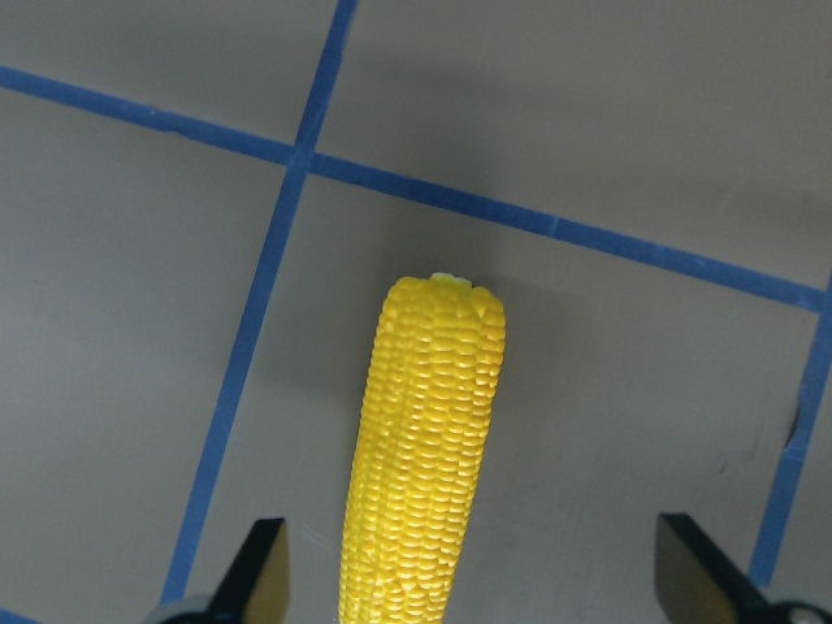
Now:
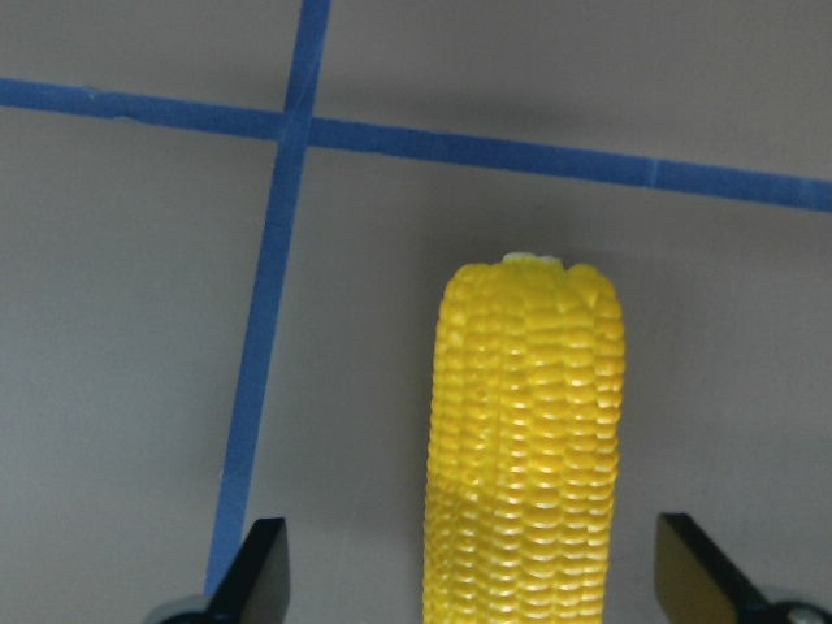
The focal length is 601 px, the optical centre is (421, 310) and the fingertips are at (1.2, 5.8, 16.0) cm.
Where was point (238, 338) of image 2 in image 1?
[239, 307]
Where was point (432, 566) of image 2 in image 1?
[354, 478]
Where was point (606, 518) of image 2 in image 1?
[473, 459]
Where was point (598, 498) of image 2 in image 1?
[469, 444]
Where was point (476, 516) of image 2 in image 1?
[386, 446]
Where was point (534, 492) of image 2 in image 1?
[425, 433]
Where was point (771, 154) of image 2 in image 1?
[638, 224]
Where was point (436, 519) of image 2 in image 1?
[361, 447]
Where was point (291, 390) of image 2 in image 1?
[274, 350]
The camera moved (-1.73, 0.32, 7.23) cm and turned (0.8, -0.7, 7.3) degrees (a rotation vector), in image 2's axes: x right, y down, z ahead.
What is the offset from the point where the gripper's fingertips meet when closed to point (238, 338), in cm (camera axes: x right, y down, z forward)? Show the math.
Match in image 1: (239, 307)
Lens distortion: small, but the shift is too small to rely on once the turn is undone
Depth ~ 19.8 cm
Right of the camera = (x - centre x) * depth / focal length = (238 - 421) * 19.8 / 601 = -6.0 cm
Down from the camera = (y - centre y) * depth / focal length = (338 - 310) * 19.8 / 601 = 0.9 cm
Offset = (right, down, depth) - fingertips = (-6.0, 0.9, 19.8) - (1.2, 5.8, 16.0) = (-7.2, -4.9, 3.8) cm
Between the fingers? no
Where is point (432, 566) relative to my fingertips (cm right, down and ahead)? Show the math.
Match in image 1: (354, 478)
Lens distortion: small
Corrected for the turn = (354, 478) rotated by (-0.8, 0.7, -7.3) degrees = (384, 494)
Disparity in y = 494 - 566 = -72 px
Pixels from centre = 494 - 310 = 184 px
Depth = (focal length * move down - pixels from centre * move ahead) / disparity = (601 * 0.32 - 184 * 7.23) / (-72) = (192.32 - 1330.32) / (-72) = -1138 / (-72) = 15.8 cm
Right of the camera = (x - centre x) * depth / focal length = (432 - 421) * 15.8 / 601 = 0.3 cm
Down from the camera = (y - centre y) * depth / focal length = (566 - 310) * 15.8 / 601 = 6.7 cm
Offset = (right, down, depth) - fingertips = (0.3, 6.7, 15.8) - (1.2, 5.8, 16.0) = (-0.9, 0.9, -0.2) cm
Between the fingers? yes
